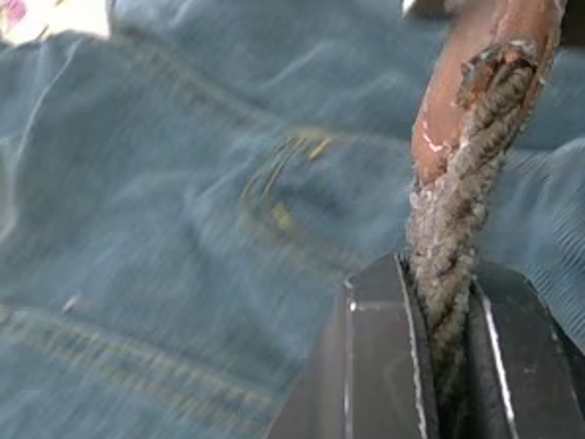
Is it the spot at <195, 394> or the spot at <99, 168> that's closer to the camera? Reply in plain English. The nearer to the camera, of the spot at <195, 394> and the spot at <99, 168>, is the spot at <195, 394>.
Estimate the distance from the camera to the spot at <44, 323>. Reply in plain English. The range from the camera to the spot at <44, 323> is 8 inches.
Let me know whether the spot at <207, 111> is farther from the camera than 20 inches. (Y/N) N
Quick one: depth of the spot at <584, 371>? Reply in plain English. The spot at <584, 371> sits 3 inches from the camera.
